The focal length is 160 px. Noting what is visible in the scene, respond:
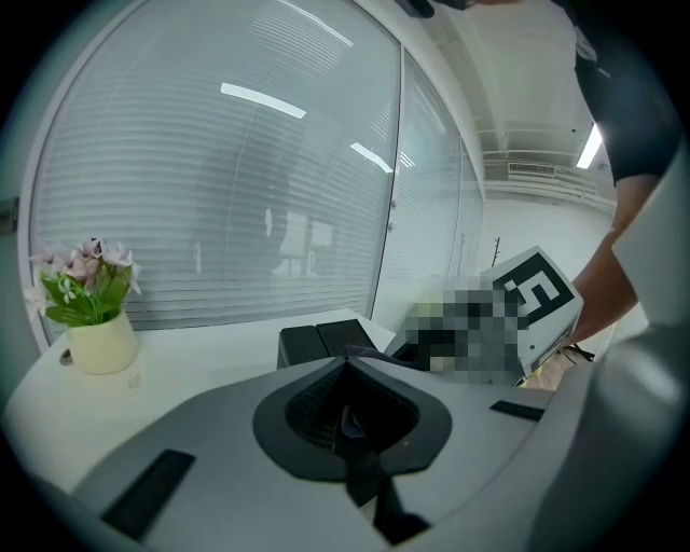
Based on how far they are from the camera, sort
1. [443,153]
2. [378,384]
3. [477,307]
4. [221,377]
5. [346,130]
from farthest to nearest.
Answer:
[443,153] > [346,130] > [221,377] > [477,307] > [378,384]

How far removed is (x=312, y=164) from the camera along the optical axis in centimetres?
38.5

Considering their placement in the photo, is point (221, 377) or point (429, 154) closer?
point (221, 377)

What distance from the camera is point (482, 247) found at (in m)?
2.342

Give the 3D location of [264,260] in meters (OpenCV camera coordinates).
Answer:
(-0.198, -0.040, 0.376)

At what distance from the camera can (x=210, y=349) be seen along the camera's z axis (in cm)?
23.2

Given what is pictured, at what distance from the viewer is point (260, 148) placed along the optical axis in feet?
0.971

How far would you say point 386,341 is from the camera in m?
0.376

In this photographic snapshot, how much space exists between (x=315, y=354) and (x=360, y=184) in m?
0.521

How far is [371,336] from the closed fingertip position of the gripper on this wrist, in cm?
29.6

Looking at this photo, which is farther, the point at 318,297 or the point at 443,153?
the point at 443,153

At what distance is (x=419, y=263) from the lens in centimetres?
87.1

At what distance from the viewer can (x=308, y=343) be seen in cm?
17.9

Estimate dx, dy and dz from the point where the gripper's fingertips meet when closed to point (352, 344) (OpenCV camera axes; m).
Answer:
(0.001, 0.035, 0.093)

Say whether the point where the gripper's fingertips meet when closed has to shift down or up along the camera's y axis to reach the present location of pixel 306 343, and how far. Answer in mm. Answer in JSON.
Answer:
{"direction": "down", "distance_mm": 24}

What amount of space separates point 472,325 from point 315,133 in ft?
1.781

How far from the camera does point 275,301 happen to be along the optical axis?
0.417m

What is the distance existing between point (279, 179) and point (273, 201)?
0.187ft

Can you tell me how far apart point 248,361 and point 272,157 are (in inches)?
17.28

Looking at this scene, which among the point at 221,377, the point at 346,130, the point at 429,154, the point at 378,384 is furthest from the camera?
the point at 429,154

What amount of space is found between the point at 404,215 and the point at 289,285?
564 mm

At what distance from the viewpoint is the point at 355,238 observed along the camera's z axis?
0.541 m

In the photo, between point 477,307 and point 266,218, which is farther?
point 266,218

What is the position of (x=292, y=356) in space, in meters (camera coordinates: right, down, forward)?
(-0.056, 0.085, 0.159)

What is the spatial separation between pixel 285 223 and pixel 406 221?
54.2 cm

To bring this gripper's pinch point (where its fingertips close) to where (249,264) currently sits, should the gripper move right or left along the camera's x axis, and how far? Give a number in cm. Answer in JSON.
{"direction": "left", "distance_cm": 23.5}

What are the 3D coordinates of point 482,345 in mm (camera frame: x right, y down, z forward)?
(123, 62, 114)
